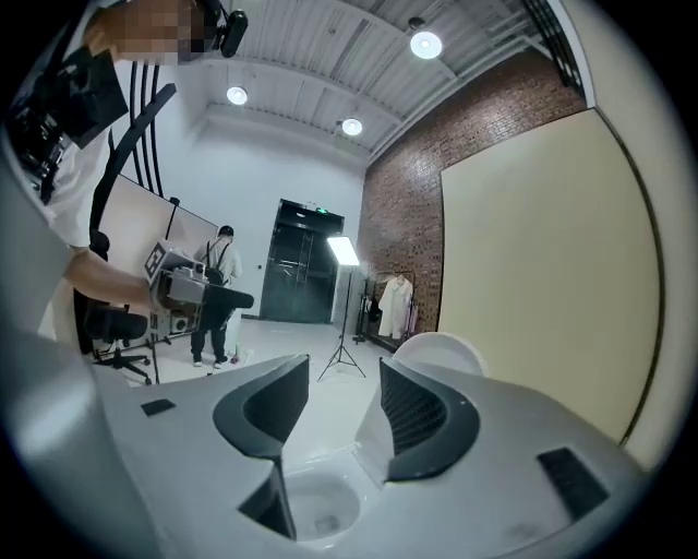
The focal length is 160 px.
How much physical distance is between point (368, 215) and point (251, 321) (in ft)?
13.59

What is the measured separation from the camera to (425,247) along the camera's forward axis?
258.3cm

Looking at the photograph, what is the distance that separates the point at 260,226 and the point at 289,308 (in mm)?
2234

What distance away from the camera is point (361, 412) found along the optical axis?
1.21 meters

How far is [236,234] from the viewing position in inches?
138.94

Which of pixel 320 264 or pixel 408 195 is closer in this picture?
pixel 408 195

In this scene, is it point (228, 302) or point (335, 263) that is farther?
point (335, 263)

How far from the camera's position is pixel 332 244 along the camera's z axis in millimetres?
1782

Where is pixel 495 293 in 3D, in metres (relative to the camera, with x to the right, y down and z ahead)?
(0.558, 0.055, 0.484)

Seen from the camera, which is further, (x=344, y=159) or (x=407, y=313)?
(x=344, y=159)

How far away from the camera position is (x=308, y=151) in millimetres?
4172

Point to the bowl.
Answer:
[316,507]

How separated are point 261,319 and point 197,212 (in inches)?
122.19

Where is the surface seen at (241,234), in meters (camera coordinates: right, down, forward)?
(-2.521, -1.082, 3.585)

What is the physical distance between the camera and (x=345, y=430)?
971 millimetres

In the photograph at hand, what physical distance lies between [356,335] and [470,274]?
336.0 centimetres

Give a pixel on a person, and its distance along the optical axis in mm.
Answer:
(227, 258), 1453 mm

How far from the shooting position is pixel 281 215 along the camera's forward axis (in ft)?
13.28

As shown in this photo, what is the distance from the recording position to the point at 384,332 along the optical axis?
8.548ft
